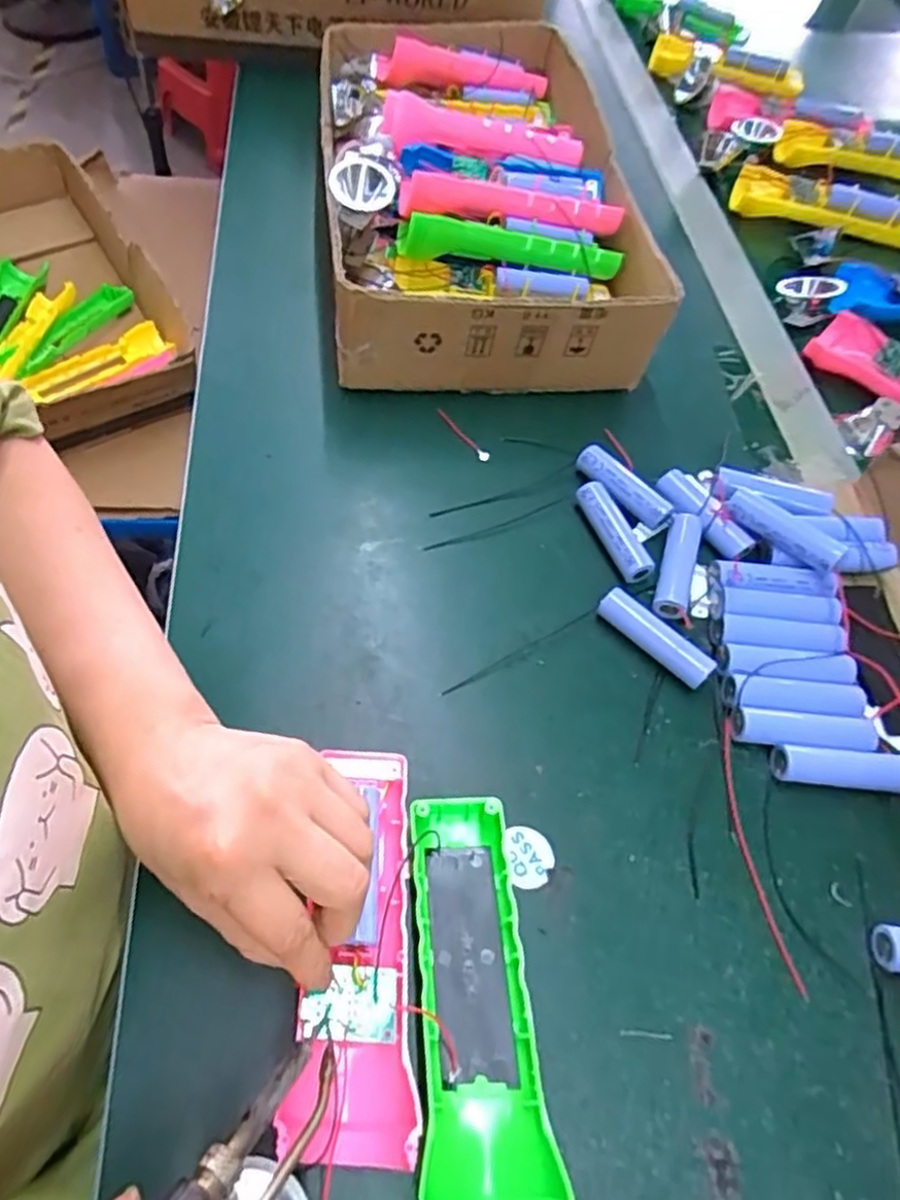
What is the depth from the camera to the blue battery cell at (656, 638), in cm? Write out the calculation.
Edge pixels: (603, 597), (707, 679)
Real size across the view ≈ 7.1 cm
Size in pixels = √((707 - 603)² + (679 - 597)²) = 132 px
Focal length ≈ 710 px
Distance from the camera = focal length · real size / size in pixels = 710 · 7.1 / 132 = 38.2 cm
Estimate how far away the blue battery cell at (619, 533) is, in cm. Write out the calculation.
Edge pixels: (584, 483), (644, 581)
Real size across the view ≈ 6.9 cm
Size in pixels = √((644 - 584)² + (581 - 483)²) = 115 px
Distance from the camera = focal length · real size / size in pixels = 710 · 6.9 / 115 = 42.6 cm
